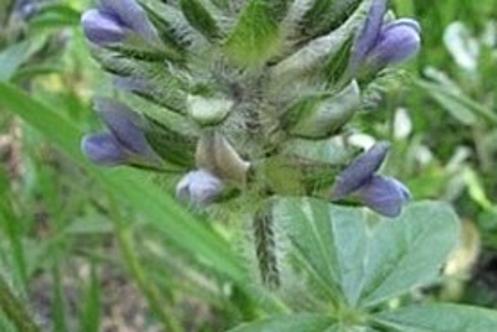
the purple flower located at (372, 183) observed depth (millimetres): 348
